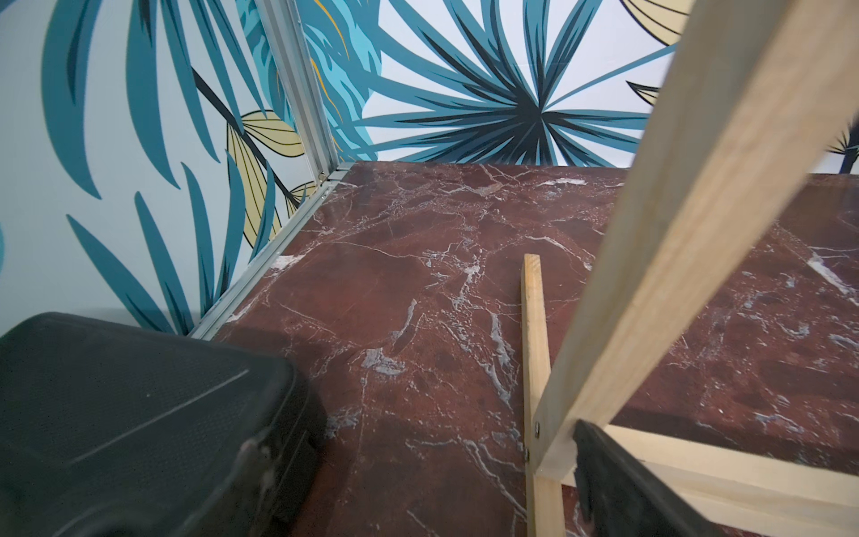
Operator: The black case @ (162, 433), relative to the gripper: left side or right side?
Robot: left
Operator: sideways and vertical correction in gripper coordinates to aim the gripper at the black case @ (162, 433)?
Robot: left by 4.4 in, down by 1.0 in
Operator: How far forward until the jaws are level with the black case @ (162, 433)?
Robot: 0.8 in
